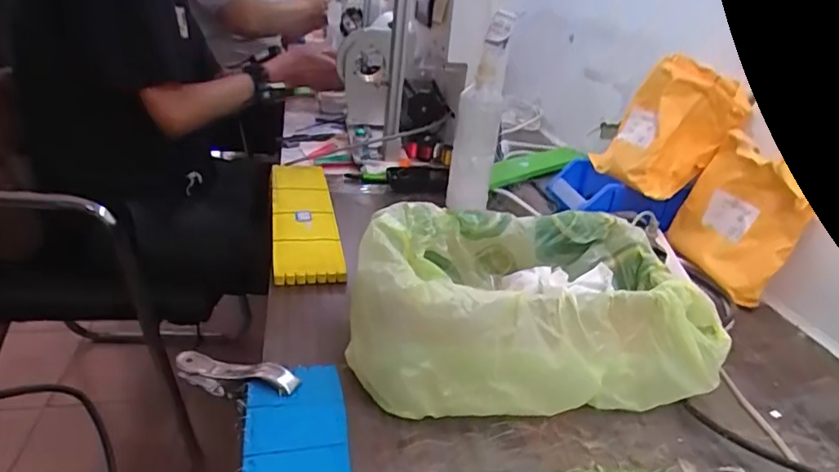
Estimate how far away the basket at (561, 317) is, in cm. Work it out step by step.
Opposite edges: (346, 346), (732, 344)
Physical size across the line of sight ~ 34.7 cm
Size in pixels = sqrt((732 - 346)**2 + (346 - 344)**2) = 386 px
Focal length ~ 550 px
Depth = focal length * physical size / size in pixels = 550 * 34.7 / 386 = 49.4 cm
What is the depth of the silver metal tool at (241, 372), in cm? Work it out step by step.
Opposite edges: (176, 365), (300, 384)
Physical size across the line of sight ~ 10.2 cm
Size in pixels = sqrt((300 - 176)**2 + (384 - 365)**2) = 125 px
Depth = focal length * physical size / size in pixels = 550 * 10.2 / 125 = 44.9 cm
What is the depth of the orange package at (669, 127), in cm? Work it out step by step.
Opposite edges: (718, 72), (633, 188)
Physical size across the line of sight ~ 19.7 cm
Size in pixels = sqrt((718 - 633)**2 + (188 - 72)**2) = 144 px
Depth = focal length * physical size / size in pixels = 550 * 19.7 / 144 = 75.2 cm
